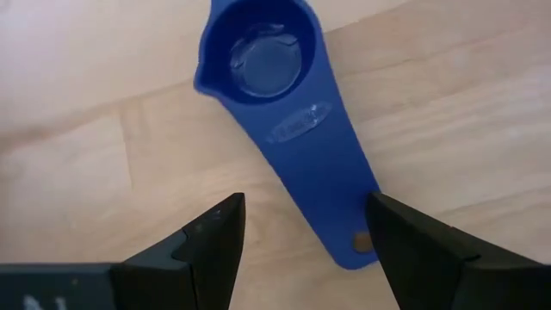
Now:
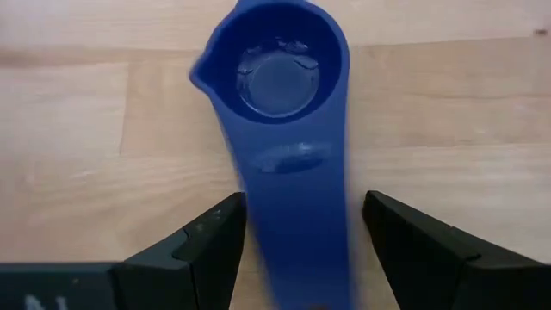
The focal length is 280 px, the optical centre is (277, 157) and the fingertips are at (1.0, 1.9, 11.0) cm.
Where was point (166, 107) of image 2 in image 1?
[158, 140]
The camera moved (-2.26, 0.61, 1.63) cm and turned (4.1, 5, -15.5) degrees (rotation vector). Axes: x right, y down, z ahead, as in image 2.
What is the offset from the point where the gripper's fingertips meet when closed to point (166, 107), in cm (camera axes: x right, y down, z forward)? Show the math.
In image 1: (158, 140)
Lens distortion: small
Without the rotation = (158, 140) rotated by (-4.1, -5, 15.5) degrees = (136, 124)
Disparity in x = 136 - 166 = -30 px
Pixels from centre = 136 - 277 = -141 px
Depth = (focal length × move right - pixels from centre × move ahead) / disparity = (280 × (-2.26) - (-141) × 1.63) / (-30) = (-632.8 - (-229.83)) / (-30) = -402.97 / (-30) = 13.4 cm
Right of the camera = (x - centre x) × depth / focal length = (166 - 277) × 13.4 / 280 = -5.3 cm
Down from the camera = (y - centre y) × depth / focal length = (107 - 157) × 13.4 / 280 = -2.4 cm
From the fingertips = (right, down, depth) - fingertips = (-5.3, -2.4, 13.4) - (1.0, 1.9, 11.0) = (-6.3, -4.3, 2.4) cm
Would the fingertips close on that exact spot? no
